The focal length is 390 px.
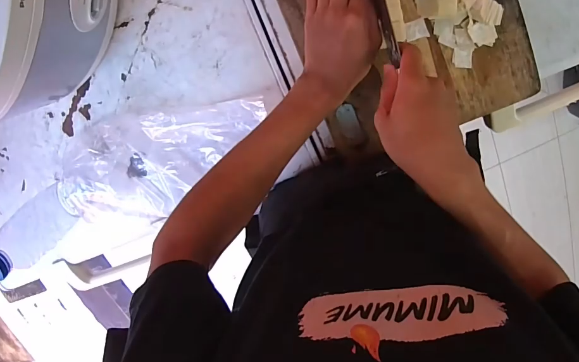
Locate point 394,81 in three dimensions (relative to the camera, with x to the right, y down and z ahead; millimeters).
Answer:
(94, -91, 338)

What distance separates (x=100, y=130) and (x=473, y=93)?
0.525 meters

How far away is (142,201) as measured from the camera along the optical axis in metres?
0.561

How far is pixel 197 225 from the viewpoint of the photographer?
37.1cm

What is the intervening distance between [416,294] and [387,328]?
0.133 ft

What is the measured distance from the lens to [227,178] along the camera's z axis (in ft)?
1.263

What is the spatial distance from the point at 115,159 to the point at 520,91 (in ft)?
1.904

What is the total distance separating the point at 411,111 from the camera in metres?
0.307

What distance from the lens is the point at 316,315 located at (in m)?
0.254

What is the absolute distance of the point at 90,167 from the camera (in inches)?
21.14

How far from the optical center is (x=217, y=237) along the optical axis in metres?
0.377

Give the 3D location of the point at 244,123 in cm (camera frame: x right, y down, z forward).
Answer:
(-5.9, -7.4, 50.3)

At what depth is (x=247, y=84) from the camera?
48.9cm

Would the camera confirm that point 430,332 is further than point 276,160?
No

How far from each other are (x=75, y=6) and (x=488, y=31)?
0.489m

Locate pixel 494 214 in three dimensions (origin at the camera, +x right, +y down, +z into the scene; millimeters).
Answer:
(179, 32, 308)

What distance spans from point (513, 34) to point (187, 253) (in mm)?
463

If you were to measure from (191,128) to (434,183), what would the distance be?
1.074 feet

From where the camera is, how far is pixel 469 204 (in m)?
0.303
